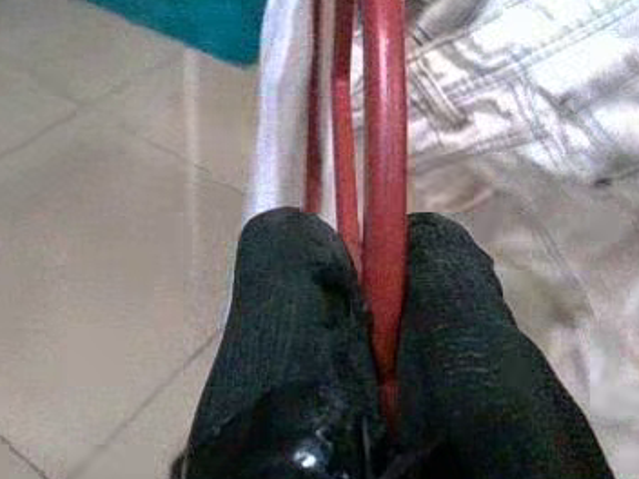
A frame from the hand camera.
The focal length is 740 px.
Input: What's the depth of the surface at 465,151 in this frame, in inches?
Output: 14.3 inches
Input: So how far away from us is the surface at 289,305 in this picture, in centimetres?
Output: 7.0 centimetres
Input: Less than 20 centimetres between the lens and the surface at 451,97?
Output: no
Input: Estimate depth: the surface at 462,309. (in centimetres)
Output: 7.2 centimetres
